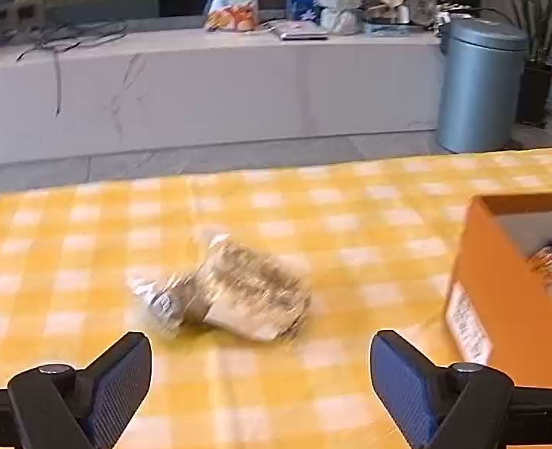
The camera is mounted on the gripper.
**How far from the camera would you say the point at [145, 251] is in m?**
approx. 0.49 m

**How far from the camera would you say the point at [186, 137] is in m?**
approx. 1.62 m

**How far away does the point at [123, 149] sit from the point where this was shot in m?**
approx. 1.59 m

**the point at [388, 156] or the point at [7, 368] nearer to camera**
the point at [7, 368]

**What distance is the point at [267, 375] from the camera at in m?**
approx. 0.37 m

